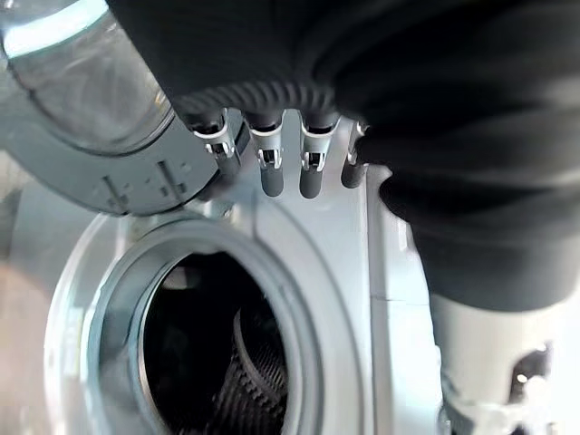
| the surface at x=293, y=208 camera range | 269 mm. |
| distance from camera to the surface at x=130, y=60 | 238 mm. |
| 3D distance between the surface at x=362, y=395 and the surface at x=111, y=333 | 330 mm. |
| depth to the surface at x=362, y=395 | 220 mm. |
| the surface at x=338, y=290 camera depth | 239 mm. |
